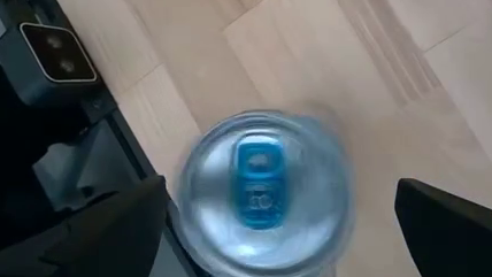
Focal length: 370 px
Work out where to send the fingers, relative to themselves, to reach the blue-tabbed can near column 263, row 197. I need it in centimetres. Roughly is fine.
Left by 1 centimetre, down by 1 centimetre, forward by 1 centimetre
